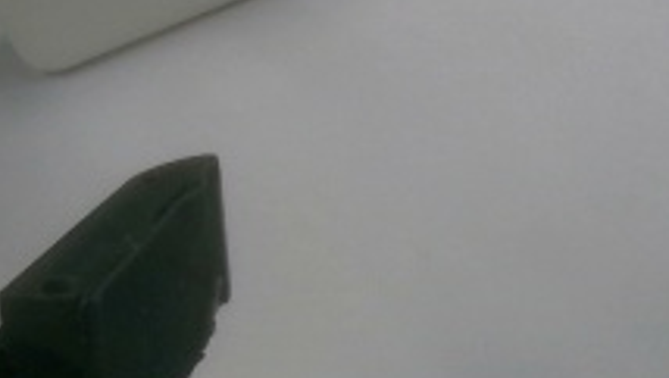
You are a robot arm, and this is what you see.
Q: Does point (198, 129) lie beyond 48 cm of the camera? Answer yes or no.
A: No.
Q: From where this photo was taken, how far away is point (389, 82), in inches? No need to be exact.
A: Approximately 13 in.
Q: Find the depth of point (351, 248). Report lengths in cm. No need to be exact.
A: Depth: 25 cm.
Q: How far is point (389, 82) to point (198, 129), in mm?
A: About 90 mm apart.
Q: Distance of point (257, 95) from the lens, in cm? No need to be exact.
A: Around 33 cm.
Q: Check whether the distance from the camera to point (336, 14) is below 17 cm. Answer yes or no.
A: No.
